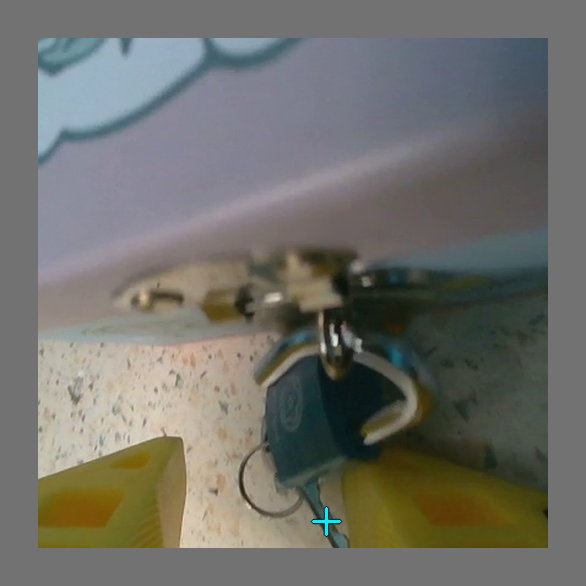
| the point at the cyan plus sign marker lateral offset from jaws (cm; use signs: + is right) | 1.3 |
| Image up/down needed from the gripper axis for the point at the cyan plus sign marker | down |
